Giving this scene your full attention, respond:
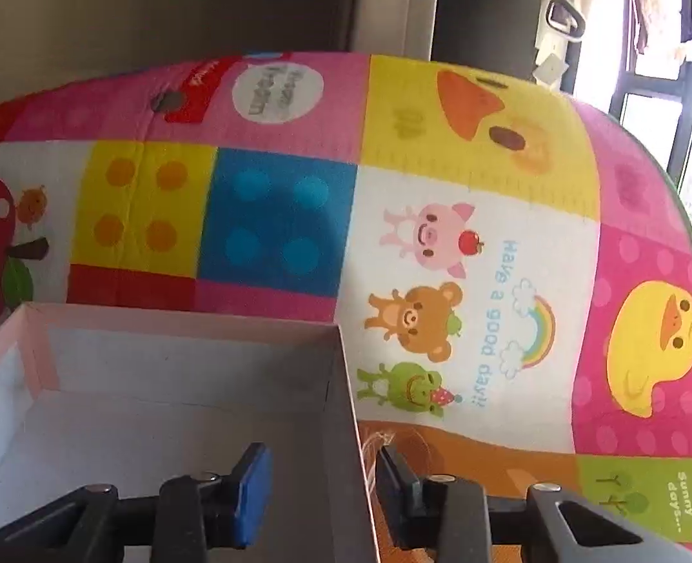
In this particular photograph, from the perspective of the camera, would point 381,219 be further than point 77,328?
Yes

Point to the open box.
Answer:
(344, 397)

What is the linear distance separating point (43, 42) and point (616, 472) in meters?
1.422

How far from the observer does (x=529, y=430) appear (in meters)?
0.338

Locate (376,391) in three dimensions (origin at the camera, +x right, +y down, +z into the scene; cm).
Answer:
(2.2, 7.6, 33.1)

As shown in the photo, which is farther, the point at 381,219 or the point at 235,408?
the point at 381,219

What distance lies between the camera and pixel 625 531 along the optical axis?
66 mm

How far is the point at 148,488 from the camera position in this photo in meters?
0.193

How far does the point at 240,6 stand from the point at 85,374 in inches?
41.53

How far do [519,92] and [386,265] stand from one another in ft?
0.724

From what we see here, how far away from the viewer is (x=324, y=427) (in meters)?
0.248

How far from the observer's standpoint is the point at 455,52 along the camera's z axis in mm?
804

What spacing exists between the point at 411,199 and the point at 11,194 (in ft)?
1.019

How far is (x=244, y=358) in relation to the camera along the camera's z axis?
0.857 feet

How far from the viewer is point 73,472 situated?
18.7 centimetres

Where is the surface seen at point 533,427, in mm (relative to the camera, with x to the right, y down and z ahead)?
(146, 108, 339)

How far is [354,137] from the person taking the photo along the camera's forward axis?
13.65 inches

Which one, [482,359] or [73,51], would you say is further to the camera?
[73,51]
